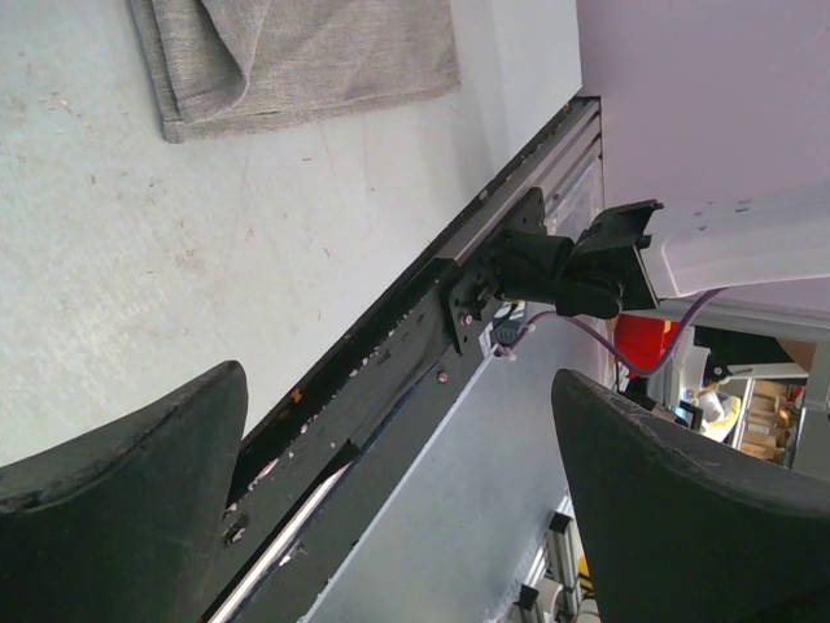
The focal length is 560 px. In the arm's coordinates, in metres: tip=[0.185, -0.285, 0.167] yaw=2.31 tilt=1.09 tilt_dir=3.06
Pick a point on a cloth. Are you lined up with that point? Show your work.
Cloth: at (261, 64)
Where the gripper would land if lowered straight down: (100, 308)
Error right in the picture ≈ 0.094 m
Error up in the picture ≈ 0.112 m
Picture right, in the arm's axes = (cos(yaw), sin(yaw)) = (cos(2.31), sin(2.31)) = (-0.674, 0.739)
Picture up, in the arm's axes = (-sin(yaw), cos(yaw)) = (-0.739, -0.674)
Move = error right × picture right + error up × picture up = 0.094 × (-0.674, 0.739) + 0.112 × (-0.739, -0.674) = (-0.146, -0.006) m
Goal = tip + move = (0.185, -0.285) + (-0.146, -0.006) = (0.039, -0.291) m
Distance to move = √((-0.146)² + (-0.006)²) = 0.146 m
Lined up (within 0.02 m)? 0.146 ≥ 0.02, so no
